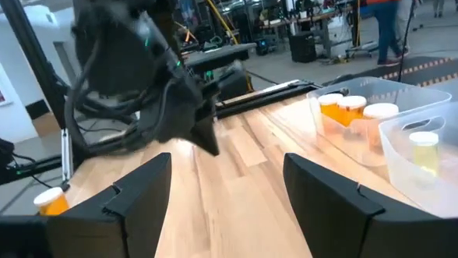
Measured against the claw, the white round cap located at (51, 194) lies left.
Measured from the camera, the white round cap located at (51, 194) is 434 millimeters away.
In the gripper's camera frame, the direction toward the white round cap located at (51, 194) is down.
